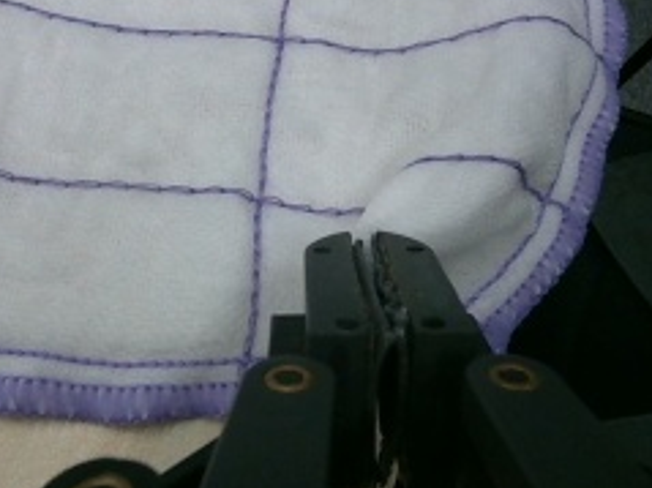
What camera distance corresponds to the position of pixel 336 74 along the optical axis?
17.3 cm

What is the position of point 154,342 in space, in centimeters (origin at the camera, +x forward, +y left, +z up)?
(13.7, 4.0, -2.3)

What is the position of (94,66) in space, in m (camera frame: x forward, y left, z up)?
(0.173, 0.069, 0.053)

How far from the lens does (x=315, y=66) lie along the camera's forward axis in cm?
17.4

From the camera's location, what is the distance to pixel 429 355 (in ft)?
0.26

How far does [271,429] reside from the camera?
0.06 m

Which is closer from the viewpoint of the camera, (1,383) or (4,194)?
(1,383)

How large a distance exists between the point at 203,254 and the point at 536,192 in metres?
0.09

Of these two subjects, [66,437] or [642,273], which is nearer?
[66,437]

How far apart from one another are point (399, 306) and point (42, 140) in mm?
125

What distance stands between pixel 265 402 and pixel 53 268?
101 millimetres

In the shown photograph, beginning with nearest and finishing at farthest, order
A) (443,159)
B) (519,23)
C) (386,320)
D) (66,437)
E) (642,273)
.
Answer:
(386,320)
(66,437)
(443,159)
(519,23)
(642,273)

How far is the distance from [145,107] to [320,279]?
0.10 metres

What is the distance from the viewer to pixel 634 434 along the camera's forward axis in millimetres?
202

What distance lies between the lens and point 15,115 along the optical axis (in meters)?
0.17

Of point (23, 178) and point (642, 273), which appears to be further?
point (642, 273)

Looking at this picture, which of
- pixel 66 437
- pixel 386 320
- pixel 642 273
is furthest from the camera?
pixel 642 273

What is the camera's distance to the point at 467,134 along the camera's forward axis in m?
0.15

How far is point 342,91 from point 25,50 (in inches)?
3.74

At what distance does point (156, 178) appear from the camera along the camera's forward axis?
0.16 m

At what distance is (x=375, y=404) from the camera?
83 mm

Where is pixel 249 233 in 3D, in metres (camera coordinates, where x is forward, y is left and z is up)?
(0.149, 0.019, 0.003)

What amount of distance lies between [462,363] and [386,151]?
0.299ft
